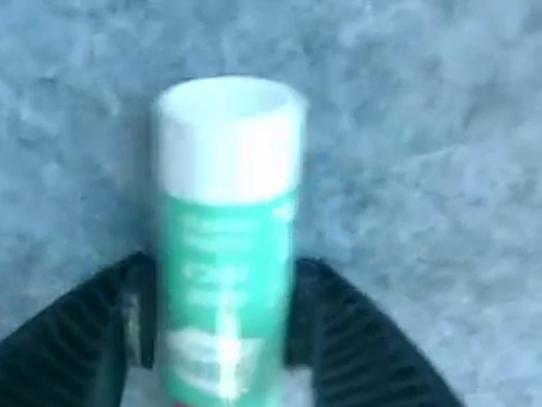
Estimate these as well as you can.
The estimated depth of the surface at (89, 145) from the camera is 108 mm.
The green-and-white glue stick at (225, 177) and the surface at (142, 13) are 28 mm apart.
The surface at (443, 156) lies at roughly 113 mm from the camera.
The straight-line distance between the surface at (493, 344) and the surface at (443, 156) is 39 mm.
